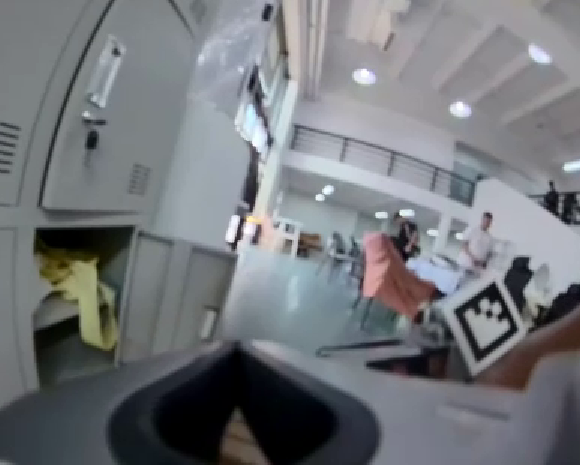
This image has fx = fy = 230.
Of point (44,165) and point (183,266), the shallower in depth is point (44,165).
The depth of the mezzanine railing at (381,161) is six hundred sixteen centimetres.
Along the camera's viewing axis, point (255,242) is five hundred centimetres out.
